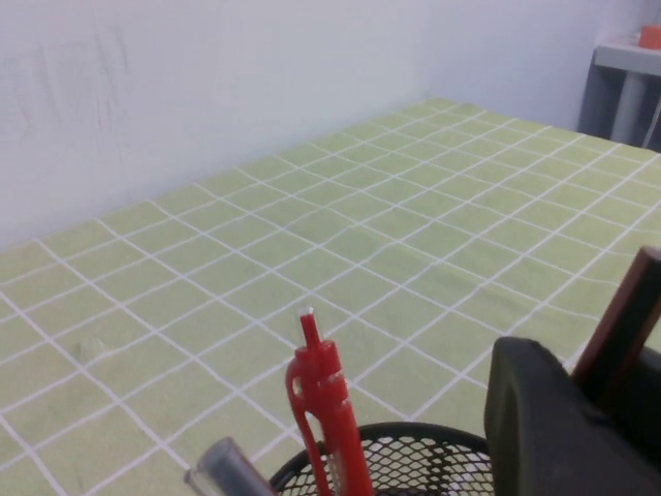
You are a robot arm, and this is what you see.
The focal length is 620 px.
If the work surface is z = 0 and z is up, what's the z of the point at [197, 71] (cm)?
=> around 9.4 centimeters
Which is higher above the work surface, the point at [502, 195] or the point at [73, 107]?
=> the point at [73, 107]
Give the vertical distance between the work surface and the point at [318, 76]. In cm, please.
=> around 6.1 centimeters
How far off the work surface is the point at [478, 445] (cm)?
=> around 9.3 centimeters
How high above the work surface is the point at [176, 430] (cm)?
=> around 0.0 centimeters
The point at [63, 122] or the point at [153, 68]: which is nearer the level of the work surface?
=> the point at [63, 122]
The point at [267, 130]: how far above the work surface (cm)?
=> around 2.2 centimeters
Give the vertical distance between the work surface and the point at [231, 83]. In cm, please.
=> around 7.6 centimeters
